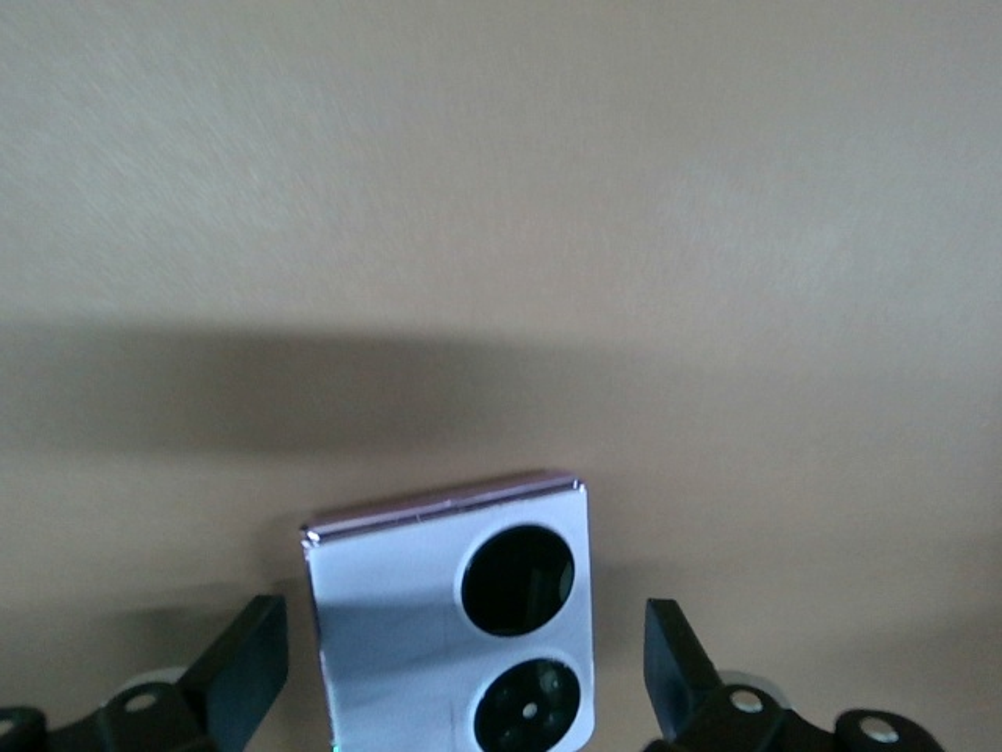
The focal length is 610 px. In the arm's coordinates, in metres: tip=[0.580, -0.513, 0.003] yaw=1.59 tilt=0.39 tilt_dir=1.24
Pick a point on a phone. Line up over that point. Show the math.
Phone: at (393, 611)
Going straight down, the gripper lands at: (467, 612)
Gap right in the image ≈ -0.022 m
Gap up in the image ≈ 0.009 m
Image right, in the arm's axes = (cos(yaw), sin(yaw)) = (cos(1.59), sin(1.59)) = (-0.019, 1.000)
Image up, in the arm's axes = (-sin(yaw), cos(yaw)) = (-1.000, -0.019)
Move = gap right * image right + gap up * image up = -0.022 * (-0.019, 1.000) + 0.009 * (-1.000, -0.019) = (-0.009, -0.022) m
Goal = tip + move = (0.580, -0.513) + (-0.009, -0.022) = (0.571, -0.535) m
Length of the move = sqrt((-0.009)^2 + (-0.022)^2) = 0.024 m
Already lined up (within 0.02 m)? 0.024 >= 0.02, so no
